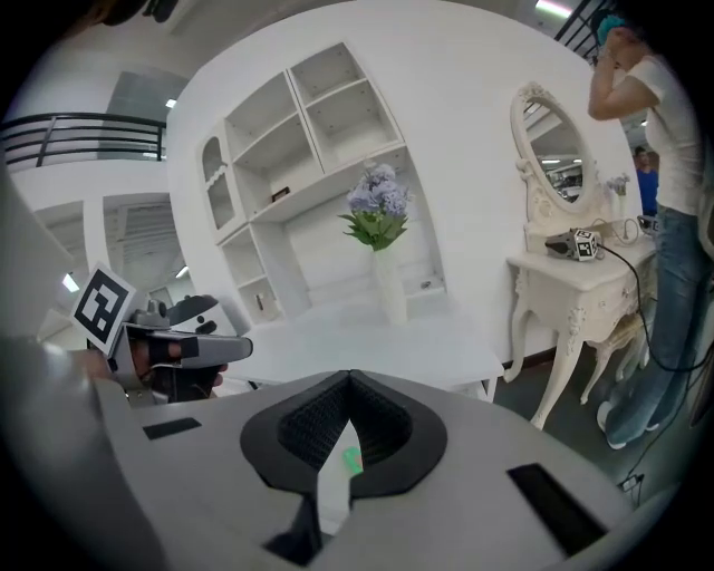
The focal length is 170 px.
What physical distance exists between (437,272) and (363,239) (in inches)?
15.80

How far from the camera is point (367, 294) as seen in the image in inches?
31.74

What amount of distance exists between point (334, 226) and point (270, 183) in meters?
0.47

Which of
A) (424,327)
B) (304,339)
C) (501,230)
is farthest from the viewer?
(501,230)

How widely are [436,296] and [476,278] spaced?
1.149ft

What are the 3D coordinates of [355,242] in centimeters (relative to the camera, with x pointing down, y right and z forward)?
(-21.2, 0.0, 80.8)

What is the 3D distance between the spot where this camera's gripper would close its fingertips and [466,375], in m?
0.24

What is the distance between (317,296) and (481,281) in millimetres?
859

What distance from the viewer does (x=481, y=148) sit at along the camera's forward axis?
52.9cm

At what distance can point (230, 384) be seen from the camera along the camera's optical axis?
43.8cm

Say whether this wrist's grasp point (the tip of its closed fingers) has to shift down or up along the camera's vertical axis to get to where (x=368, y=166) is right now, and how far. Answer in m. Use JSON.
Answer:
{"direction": "up", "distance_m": 0.294}

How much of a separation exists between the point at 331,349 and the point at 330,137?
0.92 m

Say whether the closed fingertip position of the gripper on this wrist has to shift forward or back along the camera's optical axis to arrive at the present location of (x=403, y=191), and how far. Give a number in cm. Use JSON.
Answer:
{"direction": "forward", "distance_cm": 19.1}

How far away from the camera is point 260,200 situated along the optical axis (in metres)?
0.73

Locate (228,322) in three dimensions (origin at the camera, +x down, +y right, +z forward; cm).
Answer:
(27.4, -94.4, 106.7)

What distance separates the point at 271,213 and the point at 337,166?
365 mm

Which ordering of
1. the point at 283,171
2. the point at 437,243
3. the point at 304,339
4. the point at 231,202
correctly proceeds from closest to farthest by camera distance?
1. the point at 437,243
2. the point at 304,339
3. the point at 231,202
4. the point at 283,171

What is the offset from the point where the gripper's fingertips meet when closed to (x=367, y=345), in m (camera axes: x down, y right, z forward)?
(0.097, 0.038, 0.307)

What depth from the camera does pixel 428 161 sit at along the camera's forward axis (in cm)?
61.6

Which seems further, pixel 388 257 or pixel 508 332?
pixel 508 332

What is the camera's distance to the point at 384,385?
81 millimetres

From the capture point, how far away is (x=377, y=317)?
1.791ft

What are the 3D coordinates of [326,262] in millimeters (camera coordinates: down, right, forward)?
(-124, -153, 877)

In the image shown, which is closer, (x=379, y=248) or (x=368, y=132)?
(x=379, y=248)

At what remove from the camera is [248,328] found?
1.21 meters

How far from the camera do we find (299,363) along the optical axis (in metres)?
0.42
